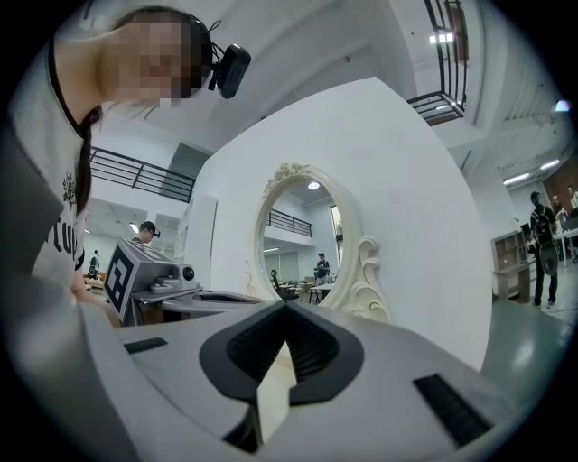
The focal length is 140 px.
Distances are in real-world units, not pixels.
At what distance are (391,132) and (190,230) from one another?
1562mm

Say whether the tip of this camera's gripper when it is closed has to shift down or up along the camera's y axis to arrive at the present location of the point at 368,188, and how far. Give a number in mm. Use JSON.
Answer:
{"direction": "up", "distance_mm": 189}

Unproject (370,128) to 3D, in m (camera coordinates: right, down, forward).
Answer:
(0.304, -0.392, 0.396)

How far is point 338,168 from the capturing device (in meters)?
0.455

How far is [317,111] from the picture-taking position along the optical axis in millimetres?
591

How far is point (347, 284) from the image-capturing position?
1.138 feet

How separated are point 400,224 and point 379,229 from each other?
58mm

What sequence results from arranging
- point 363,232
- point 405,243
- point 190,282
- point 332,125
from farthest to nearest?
point 332,125, point 363,232, point 405,243, point 190,282

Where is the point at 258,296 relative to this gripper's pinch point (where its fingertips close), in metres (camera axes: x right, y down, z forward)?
(-0.142, 0.253, 0.494)

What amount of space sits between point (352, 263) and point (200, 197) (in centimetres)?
154.2

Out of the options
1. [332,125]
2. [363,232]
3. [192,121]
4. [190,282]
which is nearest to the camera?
[190,282]

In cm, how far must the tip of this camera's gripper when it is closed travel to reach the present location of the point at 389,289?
33.4

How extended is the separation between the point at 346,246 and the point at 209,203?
4.839 ft

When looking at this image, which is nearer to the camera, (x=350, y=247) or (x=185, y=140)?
(x=350, y=247)

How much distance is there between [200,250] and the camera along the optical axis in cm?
116.3

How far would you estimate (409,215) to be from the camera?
293 millimetres

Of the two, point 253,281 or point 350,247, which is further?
point 253,281

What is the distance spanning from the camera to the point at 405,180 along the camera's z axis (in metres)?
0.309

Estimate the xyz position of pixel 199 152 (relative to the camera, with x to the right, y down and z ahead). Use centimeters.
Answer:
(-381.4, -331.8, 459.6)

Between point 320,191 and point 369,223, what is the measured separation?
0.725ft

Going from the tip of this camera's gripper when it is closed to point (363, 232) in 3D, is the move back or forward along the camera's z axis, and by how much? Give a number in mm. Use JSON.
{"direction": "forward", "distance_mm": 256}

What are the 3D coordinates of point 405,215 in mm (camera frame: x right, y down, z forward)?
(309, -45, 301)

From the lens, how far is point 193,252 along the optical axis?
3.638ft

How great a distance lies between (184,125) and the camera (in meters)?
3.874

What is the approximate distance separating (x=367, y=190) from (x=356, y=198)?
0.043 meters

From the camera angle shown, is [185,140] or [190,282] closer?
[190,282]

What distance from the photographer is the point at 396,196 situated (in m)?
0.321
